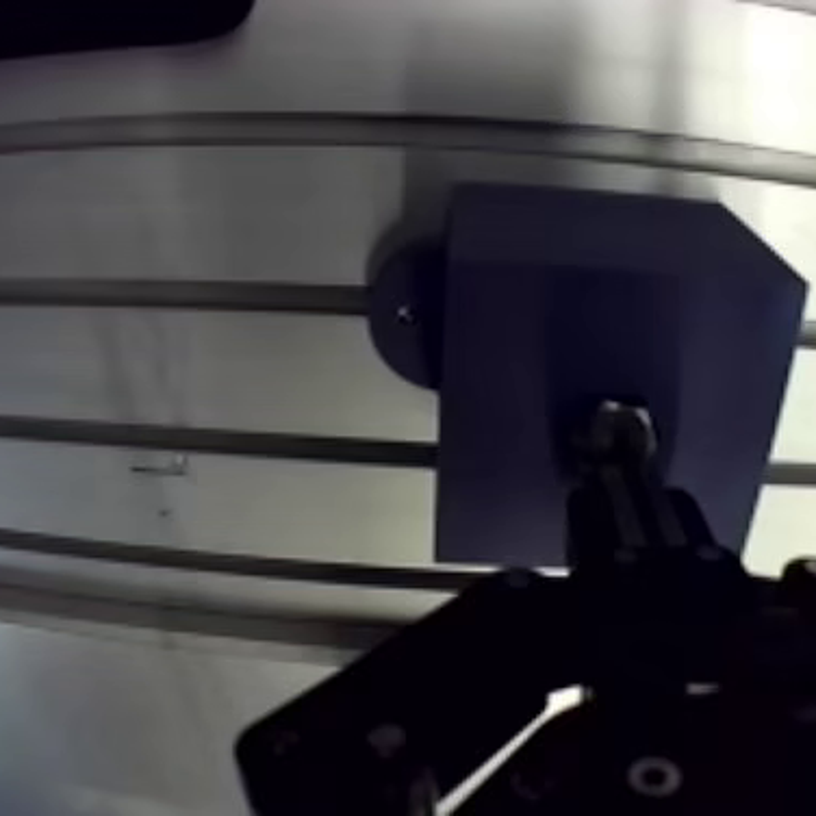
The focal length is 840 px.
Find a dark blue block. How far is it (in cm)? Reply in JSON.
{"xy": [623, 302], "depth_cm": 16.3}
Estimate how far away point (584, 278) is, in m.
0.16
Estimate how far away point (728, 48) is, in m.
0.20
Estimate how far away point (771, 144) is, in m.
0.21
